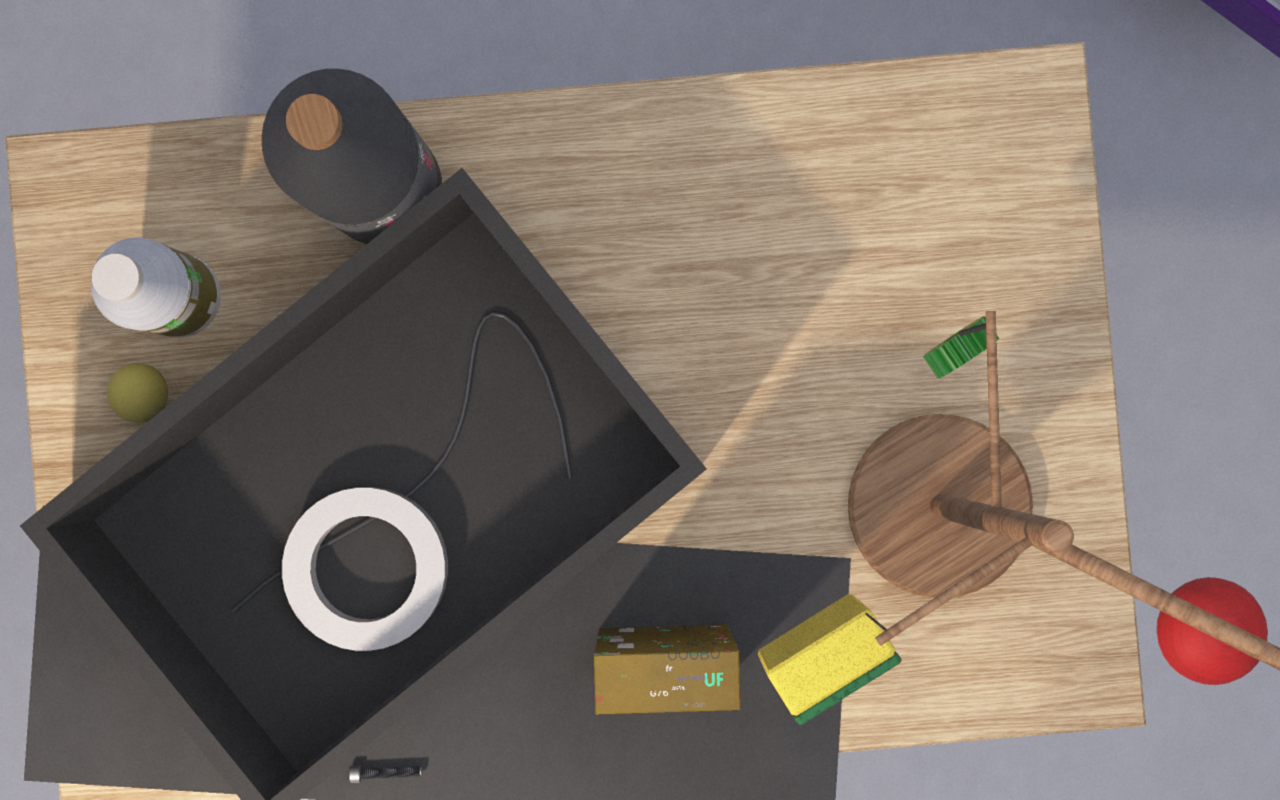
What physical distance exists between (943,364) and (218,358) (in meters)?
0.525

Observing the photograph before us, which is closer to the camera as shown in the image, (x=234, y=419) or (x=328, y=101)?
(x=328, y=101)

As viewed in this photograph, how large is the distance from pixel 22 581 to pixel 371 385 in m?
0.987

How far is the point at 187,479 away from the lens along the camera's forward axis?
1.440 metres

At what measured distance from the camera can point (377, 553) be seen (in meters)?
1.439

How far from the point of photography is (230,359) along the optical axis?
1324mm

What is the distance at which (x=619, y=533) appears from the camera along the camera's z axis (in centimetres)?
132.2

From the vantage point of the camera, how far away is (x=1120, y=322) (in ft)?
7.425

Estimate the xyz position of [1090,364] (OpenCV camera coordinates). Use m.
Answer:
(0.328, -0.026, 1.445)

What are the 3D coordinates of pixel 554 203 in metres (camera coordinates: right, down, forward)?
(-0.062, -0.143, 1.446)

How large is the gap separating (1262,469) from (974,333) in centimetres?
107.8

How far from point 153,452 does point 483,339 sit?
248 mm

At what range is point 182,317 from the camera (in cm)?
135.7

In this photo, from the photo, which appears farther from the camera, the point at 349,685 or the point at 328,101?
the point at 349,685

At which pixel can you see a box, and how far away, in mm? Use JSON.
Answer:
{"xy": [666, 669], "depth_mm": 1270}

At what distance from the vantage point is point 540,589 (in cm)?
132.2

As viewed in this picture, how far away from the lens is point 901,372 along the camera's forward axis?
1.444 m
